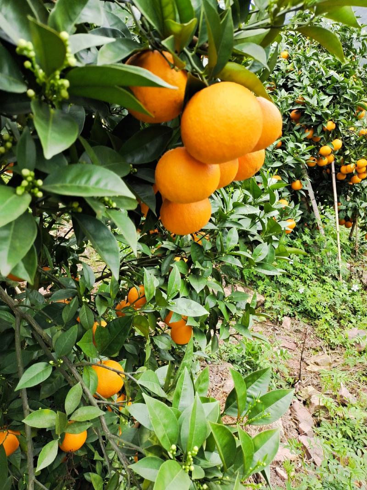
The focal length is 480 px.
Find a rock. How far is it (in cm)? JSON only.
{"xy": [302, 417], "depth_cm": 208.5}
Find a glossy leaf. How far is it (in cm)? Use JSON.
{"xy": [53, 128], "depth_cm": 46.4}
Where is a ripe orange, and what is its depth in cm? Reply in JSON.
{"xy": [221, 123], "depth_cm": 51.1}
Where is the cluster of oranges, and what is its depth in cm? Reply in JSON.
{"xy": [203, 140], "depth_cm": 51.8}
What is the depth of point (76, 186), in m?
0.475
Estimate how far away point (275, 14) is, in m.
0.564
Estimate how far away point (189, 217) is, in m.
0.651
